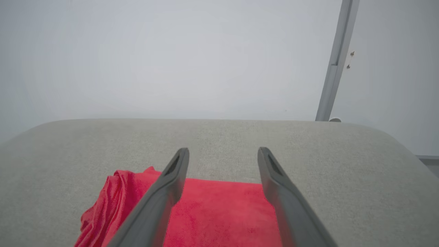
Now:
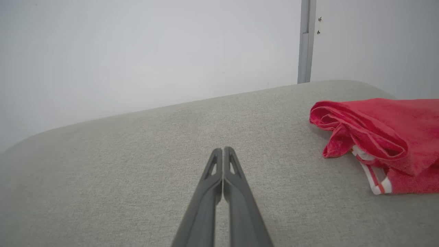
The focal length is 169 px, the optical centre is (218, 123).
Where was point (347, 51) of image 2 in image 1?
[376, 90]
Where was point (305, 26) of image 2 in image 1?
[334, 58]
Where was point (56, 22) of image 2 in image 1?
[85, 20]
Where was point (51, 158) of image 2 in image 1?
[57, 158]
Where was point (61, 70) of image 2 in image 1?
[84, 65]
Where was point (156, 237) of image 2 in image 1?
out of view
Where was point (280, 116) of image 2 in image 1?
[288, 165]
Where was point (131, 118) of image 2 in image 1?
[139, 129]
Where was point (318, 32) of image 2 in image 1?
[348, 66]
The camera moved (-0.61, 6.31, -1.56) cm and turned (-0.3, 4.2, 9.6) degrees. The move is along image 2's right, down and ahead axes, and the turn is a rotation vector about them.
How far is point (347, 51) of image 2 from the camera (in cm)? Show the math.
Same point in image 1: (376, 90)
Lens distortion: too large to triangulate
Depth by eye ≈ 56.8 cm
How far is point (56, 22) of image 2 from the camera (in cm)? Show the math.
Same point in image 1: (85, 20)
Lens distortion: too large to triangulate
Depth by eye ≈ 51.2 cm
